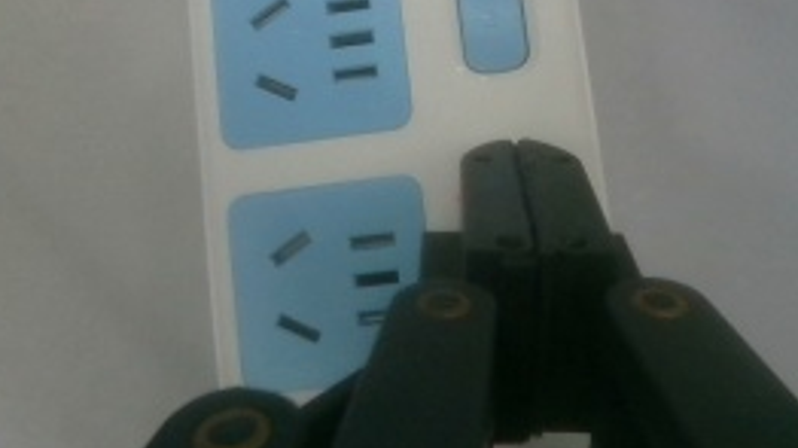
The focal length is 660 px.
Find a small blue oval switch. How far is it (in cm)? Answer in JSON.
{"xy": [491, 19], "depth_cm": 11.6}
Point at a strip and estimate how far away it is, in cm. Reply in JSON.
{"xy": [391, 89], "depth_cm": 11.6}
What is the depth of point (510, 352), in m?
0.08
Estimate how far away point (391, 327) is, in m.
0.07
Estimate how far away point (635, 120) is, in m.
0.14
